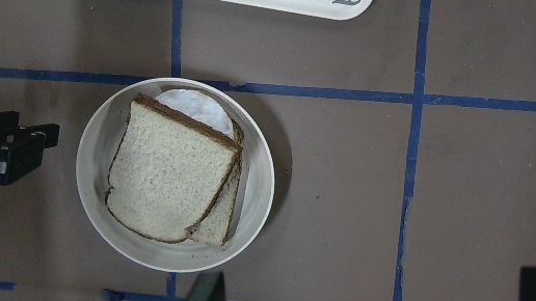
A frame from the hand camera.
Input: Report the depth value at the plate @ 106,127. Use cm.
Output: Close to 48.7 cm.
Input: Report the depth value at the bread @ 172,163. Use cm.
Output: Close to 45.9 cm.
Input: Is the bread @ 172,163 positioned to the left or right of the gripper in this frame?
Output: I'd say left.
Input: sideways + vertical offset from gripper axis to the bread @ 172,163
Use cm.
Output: Shift 16.5 cm left and 3.0 cm down.
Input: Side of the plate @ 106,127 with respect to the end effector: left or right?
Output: Left for the plate @ 106,127.
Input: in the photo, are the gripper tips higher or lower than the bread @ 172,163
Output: In the photo, the gripper tips appear lower than the bread @ 172,163.
